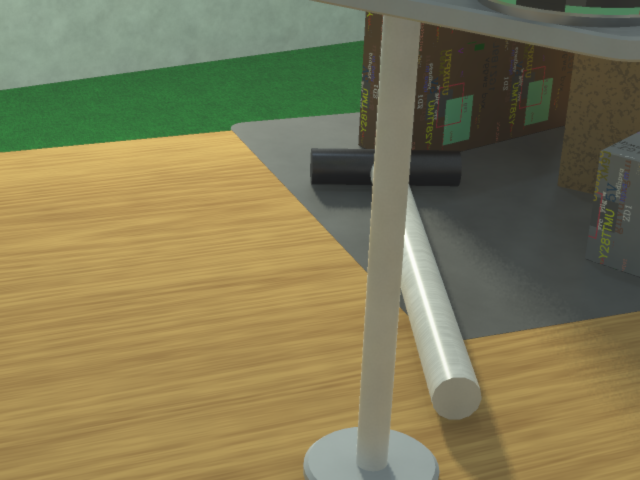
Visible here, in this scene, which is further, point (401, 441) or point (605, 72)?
point (605, 72)

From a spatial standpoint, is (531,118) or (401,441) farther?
(531,118)

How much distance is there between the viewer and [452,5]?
39.5 cm

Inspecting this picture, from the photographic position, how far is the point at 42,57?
3464 millimetres

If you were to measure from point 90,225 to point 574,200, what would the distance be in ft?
1.148

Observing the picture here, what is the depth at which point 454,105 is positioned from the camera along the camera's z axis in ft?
3.057

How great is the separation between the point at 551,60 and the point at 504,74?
55mm

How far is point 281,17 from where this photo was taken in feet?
12.732

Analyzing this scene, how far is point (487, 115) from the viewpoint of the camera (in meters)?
0.960

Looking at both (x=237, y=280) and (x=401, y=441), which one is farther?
(x=237, y=280)

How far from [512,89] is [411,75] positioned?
1.714 ft

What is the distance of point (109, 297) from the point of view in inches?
27.58

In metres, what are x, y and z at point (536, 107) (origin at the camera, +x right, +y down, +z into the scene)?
(0.182, -0.111, 0.995)

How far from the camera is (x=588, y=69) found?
0.852m

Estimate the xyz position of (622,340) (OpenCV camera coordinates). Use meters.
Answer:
(0.173, 0.057, 0.677)

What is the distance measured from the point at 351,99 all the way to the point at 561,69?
2497 mm

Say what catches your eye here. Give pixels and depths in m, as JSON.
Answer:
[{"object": "hammer", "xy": [418, 273], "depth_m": 0.689}]

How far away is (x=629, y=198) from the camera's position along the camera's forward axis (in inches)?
29.17
